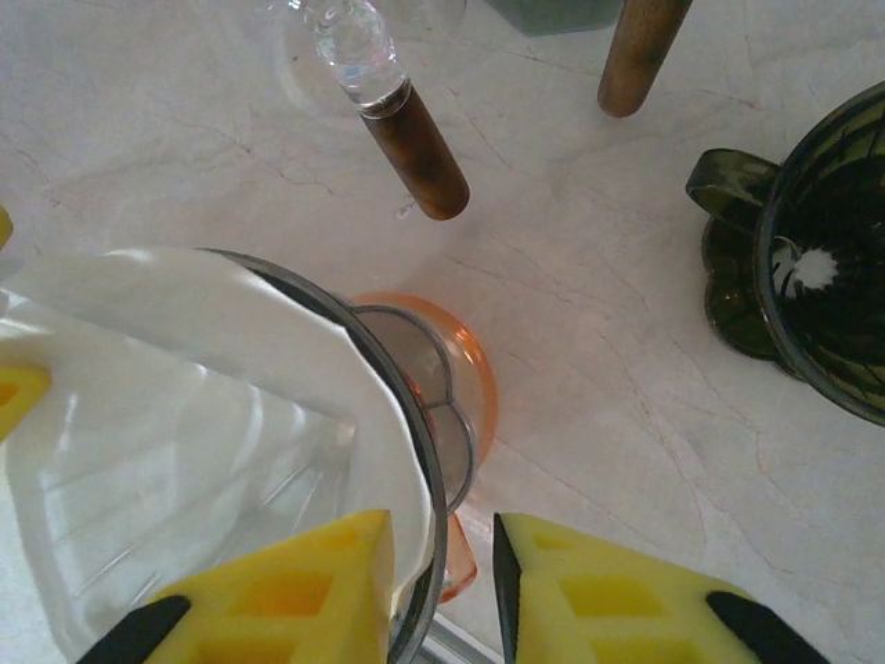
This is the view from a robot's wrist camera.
Query: If this photo were printed on thin paper and viewed from the printed side, on which side would the brown-tipped handle at column 650, row 24 be: right or left?
A: left
B: right
Result: B
Query: If you spun the picture half a turn, which of the brown-tipped handle at column 650, row 24 or the small handle at column 729, row 180 would sit higher in the frame?
A: the small handle
B: the brown-tipped handle
Result: A
Query: If you read the image row by row starting at the top edge, which of the brown-tipped handle at column 650, row 24 or the small handle at column 729, row 180 comes up first?
A: the brown-tipped handle
B: the small handle
Result: A
